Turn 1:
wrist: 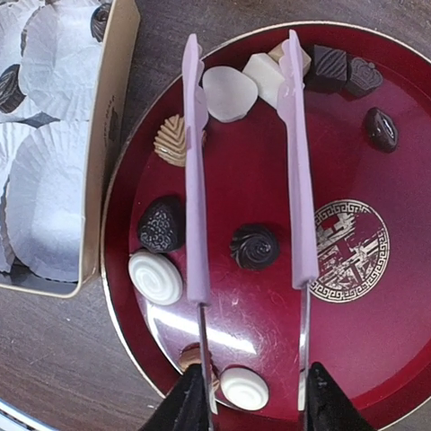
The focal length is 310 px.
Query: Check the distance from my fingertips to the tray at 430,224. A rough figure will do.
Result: About 18cm.
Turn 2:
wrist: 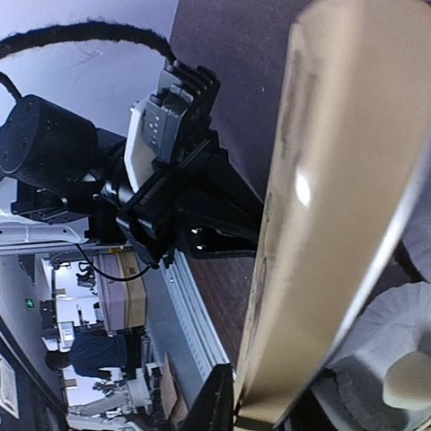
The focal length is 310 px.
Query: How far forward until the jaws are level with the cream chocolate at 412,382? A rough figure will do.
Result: About 1cm.
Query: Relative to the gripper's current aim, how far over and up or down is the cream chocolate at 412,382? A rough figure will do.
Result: 8cm to the right, then 3cm down.
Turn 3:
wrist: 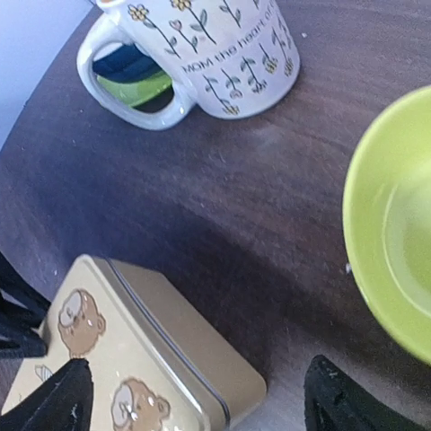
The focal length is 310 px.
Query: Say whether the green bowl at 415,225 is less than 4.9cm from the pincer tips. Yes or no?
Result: No.
